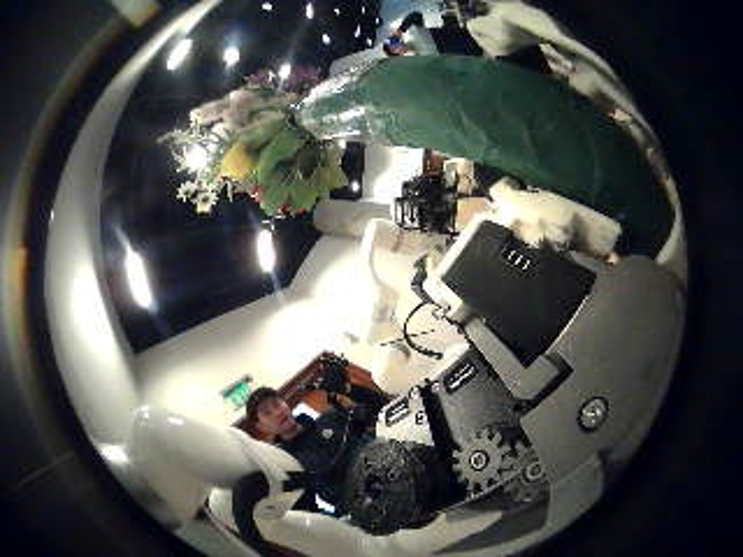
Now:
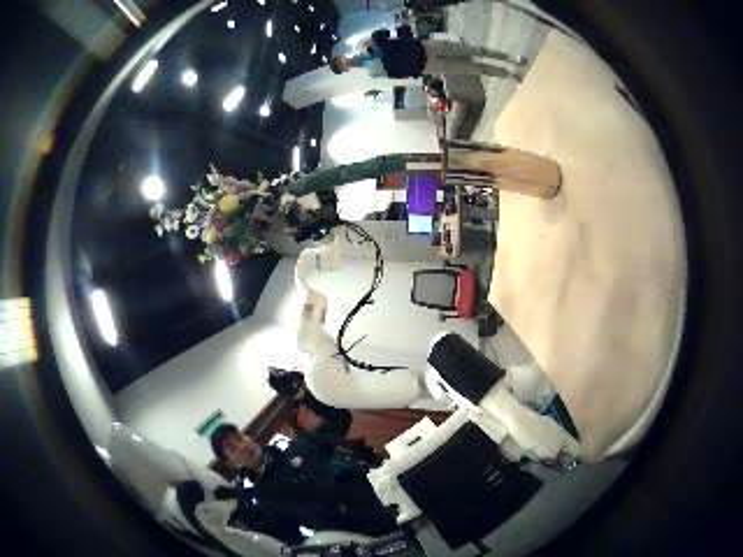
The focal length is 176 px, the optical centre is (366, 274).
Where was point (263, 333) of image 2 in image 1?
[300, 303]
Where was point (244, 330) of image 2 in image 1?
[282, 300]
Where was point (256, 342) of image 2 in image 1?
[293, 311]
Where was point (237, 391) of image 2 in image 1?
[271, 356]
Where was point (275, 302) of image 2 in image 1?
[314, 275]
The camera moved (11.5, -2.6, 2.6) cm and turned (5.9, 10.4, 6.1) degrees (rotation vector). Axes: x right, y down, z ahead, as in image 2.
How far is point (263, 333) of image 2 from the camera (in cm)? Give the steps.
Match in image 1: (300, 303)
Lens distortion: too large to triangulate
Estimated depth ≈ 215.8 cm
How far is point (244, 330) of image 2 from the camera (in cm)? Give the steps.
Match in image 1: (282, 300)
Lens distortion: too large to triangulate
Estimated depth ≈ 216.3 cm
